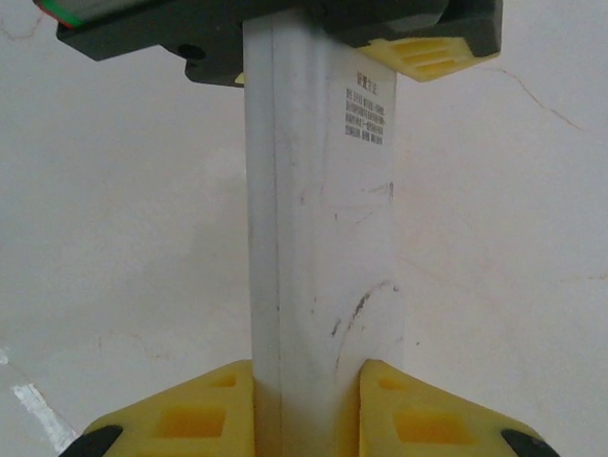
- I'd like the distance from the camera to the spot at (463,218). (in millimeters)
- It's roughly 260 mm from the lens.
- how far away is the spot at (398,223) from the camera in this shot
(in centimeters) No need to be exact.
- It's roughly 25 cm from the lens.
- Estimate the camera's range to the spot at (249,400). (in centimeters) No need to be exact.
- The depth is 7 cm.
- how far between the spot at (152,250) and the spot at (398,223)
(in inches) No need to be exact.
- I get 6 in.
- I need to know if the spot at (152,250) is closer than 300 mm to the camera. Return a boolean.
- True
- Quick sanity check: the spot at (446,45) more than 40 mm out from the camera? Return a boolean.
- True
